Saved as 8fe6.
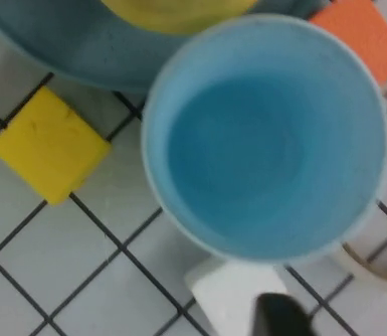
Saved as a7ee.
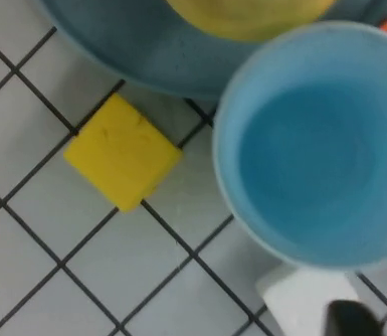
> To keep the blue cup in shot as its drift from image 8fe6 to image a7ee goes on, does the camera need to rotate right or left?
Right
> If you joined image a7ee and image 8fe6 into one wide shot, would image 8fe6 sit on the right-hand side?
Yes
